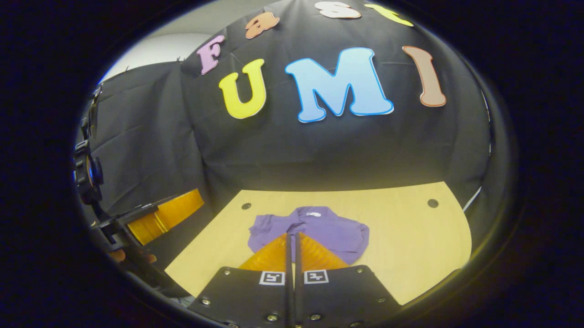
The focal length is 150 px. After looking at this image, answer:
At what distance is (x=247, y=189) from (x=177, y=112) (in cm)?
92.6

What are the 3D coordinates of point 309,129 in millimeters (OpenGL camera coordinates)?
(80, 210, -542)

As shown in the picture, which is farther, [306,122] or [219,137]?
[219,137]

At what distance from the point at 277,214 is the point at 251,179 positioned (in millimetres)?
351

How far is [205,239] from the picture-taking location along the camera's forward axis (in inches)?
21.16

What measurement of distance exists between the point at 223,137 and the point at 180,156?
0.53 m

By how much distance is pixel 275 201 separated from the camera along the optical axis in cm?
71.8

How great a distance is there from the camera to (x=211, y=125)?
0.80 metres

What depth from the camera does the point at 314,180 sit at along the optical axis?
0.67 meters

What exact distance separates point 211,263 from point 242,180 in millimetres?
619

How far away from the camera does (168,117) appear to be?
79.0 centimetres

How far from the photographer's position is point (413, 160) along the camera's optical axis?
421mm

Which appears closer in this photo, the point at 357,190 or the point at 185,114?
the point at 357,190

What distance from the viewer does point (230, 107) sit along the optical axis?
639 millimetres

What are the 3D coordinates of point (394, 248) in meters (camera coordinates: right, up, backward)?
(0.296, -0.220, -0.293)

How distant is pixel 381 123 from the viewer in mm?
403

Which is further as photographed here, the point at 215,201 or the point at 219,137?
the point at 215,201

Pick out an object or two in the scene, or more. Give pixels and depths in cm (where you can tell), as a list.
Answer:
- purple shirt (315, 228): 47.9 cm
- table (410, 237)
- booth wall (319, 150): 57.0 cm
